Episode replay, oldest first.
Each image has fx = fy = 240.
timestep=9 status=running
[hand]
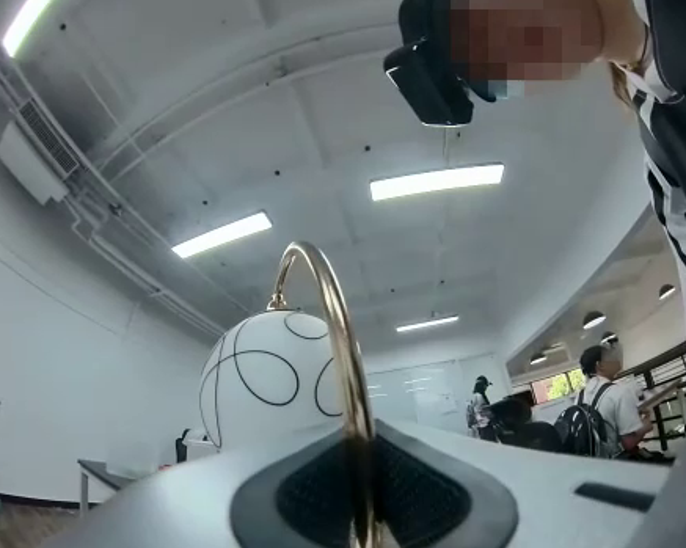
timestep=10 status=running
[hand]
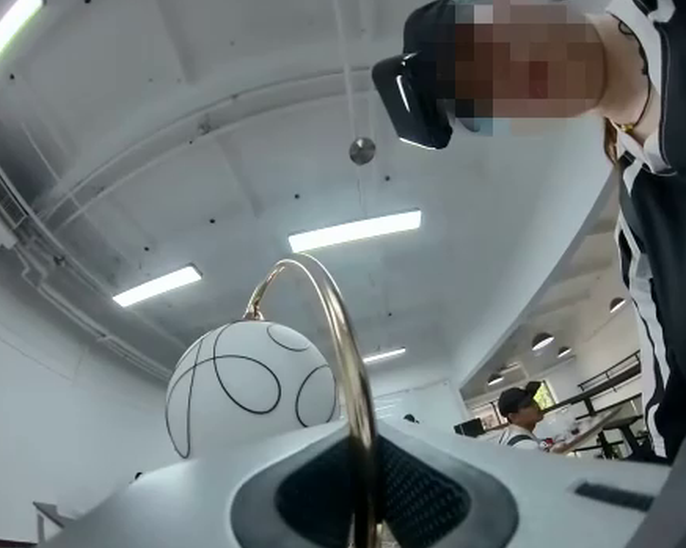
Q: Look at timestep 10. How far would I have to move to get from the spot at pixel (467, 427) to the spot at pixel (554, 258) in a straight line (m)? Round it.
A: 2.7 m
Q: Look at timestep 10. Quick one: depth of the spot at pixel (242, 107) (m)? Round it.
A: 1.8 m
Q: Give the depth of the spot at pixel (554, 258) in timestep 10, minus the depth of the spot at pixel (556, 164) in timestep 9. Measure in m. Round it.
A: -0.5 m
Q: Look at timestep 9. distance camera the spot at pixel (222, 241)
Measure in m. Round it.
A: 2.3 m
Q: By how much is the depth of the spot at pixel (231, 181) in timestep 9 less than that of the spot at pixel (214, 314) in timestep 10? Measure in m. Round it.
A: 1.3 m
